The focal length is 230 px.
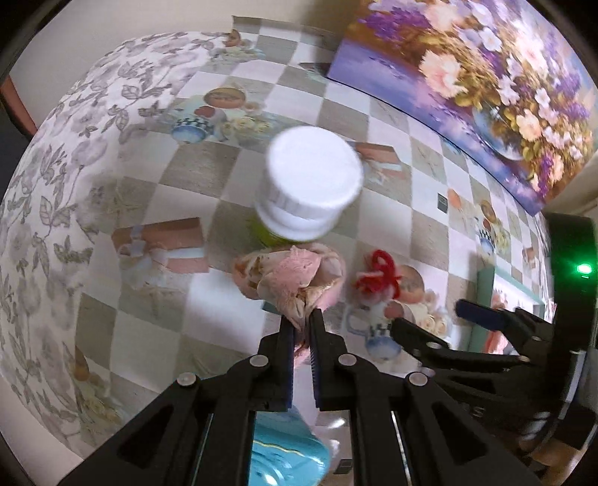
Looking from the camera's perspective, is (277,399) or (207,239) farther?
(207,239)

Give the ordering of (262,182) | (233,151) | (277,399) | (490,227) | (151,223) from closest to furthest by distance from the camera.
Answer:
(277,399) < (262,182) < (151,223) < (233,151) < (490,227)

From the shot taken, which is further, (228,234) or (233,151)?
(233,151)

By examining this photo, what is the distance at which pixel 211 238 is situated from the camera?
0.620 ft

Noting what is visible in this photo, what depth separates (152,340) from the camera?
0.155m

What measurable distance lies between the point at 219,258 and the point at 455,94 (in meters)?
0.398

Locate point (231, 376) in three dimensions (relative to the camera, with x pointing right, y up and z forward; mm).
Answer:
(-22, -42, 62)

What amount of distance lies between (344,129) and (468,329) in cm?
30.3

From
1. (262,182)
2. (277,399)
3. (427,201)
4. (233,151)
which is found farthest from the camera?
(427,201)

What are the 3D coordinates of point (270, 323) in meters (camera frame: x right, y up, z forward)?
(-0.024, -0.067, 0.183)

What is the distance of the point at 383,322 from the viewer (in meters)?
0.204

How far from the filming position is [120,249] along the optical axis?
16.6 cm

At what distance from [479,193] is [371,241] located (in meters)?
0.263

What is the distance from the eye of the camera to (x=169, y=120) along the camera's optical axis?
20.9 centimetres

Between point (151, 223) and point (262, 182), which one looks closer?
point (262, 182)

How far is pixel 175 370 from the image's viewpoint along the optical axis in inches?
6.00

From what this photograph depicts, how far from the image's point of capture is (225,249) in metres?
0.190

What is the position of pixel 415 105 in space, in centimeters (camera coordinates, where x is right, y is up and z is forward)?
(18.1, 21.8, 28.1)

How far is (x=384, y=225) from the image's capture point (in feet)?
0.760

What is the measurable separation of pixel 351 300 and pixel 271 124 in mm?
204

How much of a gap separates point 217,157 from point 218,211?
0.060 m

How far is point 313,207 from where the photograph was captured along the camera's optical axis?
0.347ft

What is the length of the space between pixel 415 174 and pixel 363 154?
0.254 feet
